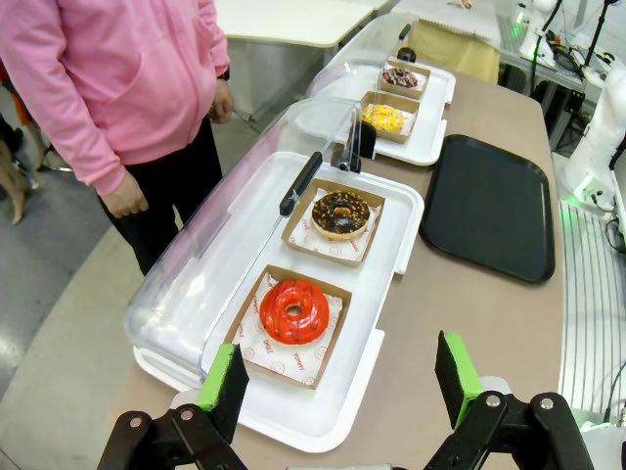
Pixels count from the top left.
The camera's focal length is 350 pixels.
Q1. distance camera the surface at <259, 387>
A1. around 431 mm

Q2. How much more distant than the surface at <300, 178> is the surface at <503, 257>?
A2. around 194 mm

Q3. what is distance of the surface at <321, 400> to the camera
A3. around 422 mm

